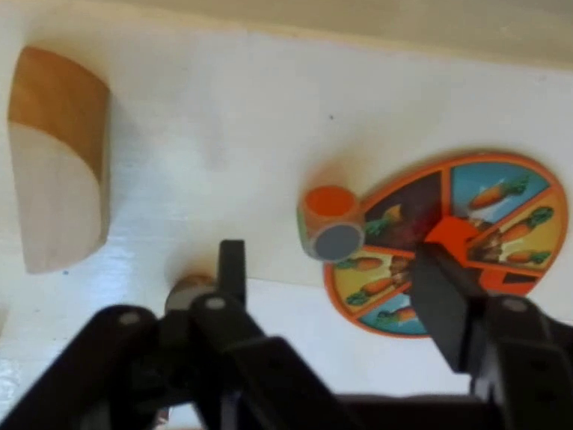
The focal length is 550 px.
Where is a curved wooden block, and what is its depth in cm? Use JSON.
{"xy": [59, 93], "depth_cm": 14.6}
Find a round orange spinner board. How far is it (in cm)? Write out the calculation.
Location: (481, 197)
Edges: (328, 291), (564, 193)
Span in the image = sqrt((564 - 328)^2 + (291 - 193)^2) = 256 px
Real span ≈ 9.3 cm
Distance from the camera = focal length * real span / span in the image = 550 * 9.3 / 256 = 20.0 cm
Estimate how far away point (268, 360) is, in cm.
9.6
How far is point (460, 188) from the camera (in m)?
0.19
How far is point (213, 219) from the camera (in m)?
0.19
